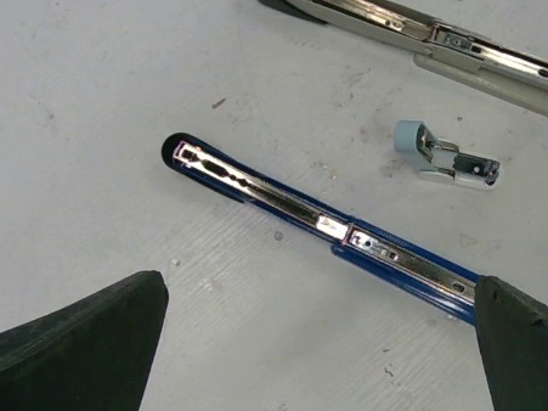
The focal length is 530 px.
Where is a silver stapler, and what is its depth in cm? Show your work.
Position in the image: (541, 85)
Opposite edges: (416, 63), (434, 17)
Apparent size = sqrt((434 - 416)^2 + (63 - 17)^2) = 49 px
True size ≈ 3.6 cm
Depth = focal length * true size / apparent size = 530 * 3.6 / 49 = 38.9 cm
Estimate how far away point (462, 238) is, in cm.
40.3
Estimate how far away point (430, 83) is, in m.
0.410
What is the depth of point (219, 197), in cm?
39.4
